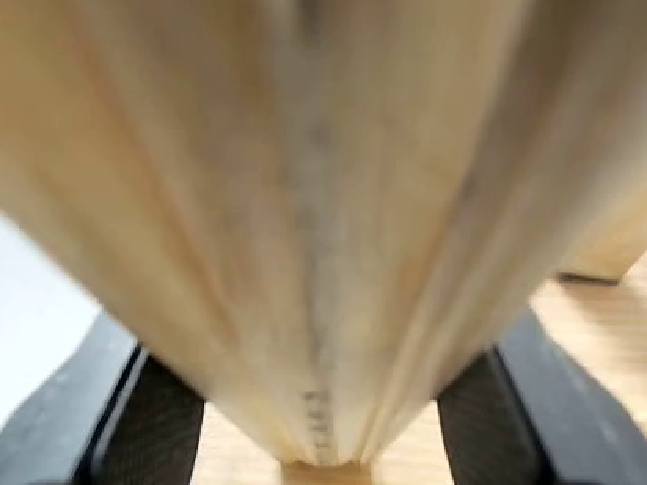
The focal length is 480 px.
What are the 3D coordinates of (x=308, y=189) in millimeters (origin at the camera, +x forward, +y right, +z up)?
(43, -1, 5)

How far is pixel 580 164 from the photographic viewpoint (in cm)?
4.2

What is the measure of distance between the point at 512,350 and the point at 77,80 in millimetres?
60

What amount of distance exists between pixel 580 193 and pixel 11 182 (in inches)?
2.08

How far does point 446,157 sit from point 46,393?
5.8 cm

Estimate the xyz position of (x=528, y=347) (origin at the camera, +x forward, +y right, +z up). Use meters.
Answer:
(0.066, 0.029, -0.015)

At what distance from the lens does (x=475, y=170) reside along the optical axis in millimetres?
42

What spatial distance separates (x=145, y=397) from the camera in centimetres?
6.6

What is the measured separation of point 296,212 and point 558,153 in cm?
2.4

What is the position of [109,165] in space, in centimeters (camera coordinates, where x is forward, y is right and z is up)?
(4.2, -1.9, 0.7)

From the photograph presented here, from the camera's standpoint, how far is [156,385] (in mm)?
69

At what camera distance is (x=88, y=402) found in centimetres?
6.1

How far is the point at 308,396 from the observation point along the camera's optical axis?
0.247ft

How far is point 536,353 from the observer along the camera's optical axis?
0.065m

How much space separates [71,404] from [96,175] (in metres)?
0.034

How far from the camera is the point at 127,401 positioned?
6.2 centimetres

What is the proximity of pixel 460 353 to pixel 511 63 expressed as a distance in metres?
0.045

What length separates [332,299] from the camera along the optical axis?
5.6 cm
